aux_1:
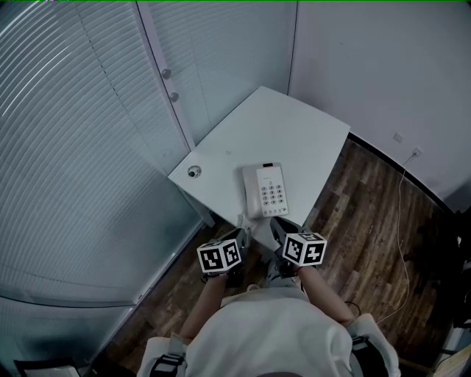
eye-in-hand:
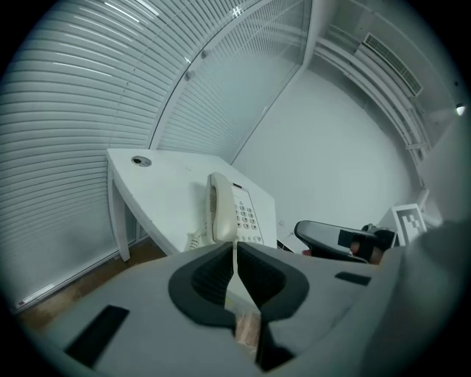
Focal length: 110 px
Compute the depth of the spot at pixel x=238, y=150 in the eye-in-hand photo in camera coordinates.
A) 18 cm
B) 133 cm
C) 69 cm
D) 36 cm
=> B) 133 cm
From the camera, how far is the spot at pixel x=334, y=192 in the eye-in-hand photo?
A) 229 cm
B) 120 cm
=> B) 120 cm
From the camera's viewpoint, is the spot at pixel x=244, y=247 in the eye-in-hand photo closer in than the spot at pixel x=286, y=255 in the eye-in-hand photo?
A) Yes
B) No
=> B) No
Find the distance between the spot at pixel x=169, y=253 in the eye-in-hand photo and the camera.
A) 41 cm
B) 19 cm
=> B) 19 cm
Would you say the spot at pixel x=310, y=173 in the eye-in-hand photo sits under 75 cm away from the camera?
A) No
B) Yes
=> A) No
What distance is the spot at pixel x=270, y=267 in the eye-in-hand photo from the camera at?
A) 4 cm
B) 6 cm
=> B) 6 cm
